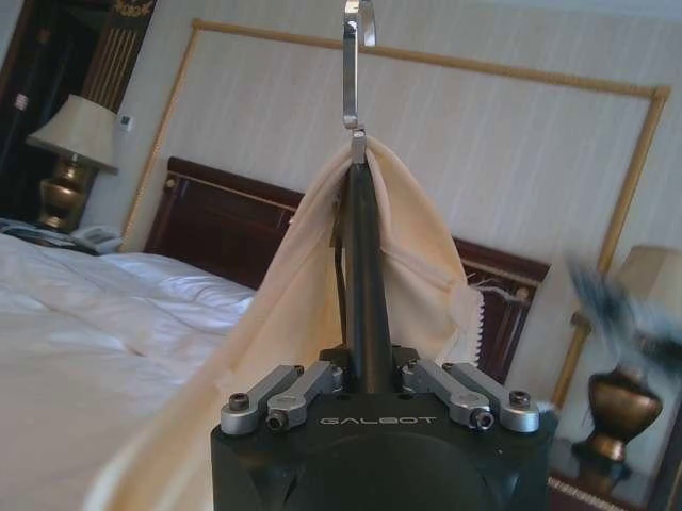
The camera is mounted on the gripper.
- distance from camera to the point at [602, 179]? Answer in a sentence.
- The distance between the camera and the point at [602, 179] comes out to 1.68 meters.
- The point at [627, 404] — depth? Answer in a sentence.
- Measured from the camera, the point at [627, 404] is 1.30 meters away.
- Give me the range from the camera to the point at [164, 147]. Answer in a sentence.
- Along the camera's viewing axis, the point at [164, 147] is 2.40 meters out.
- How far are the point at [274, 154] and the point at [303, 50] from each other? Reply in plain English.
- Straight-line distance, the point at [274, 154] to the point at [303, 50]: 0.57 meters.
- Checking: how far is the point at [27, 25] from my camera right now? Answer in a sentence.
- The camera depth at the point at [27, 25] is 2.93 meters.
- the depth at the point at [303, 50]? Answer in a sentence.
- The point at [303, 50] sits 2.18 meters from the camera.
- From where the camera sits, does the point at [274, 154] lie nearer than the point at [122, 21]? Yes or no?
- yes
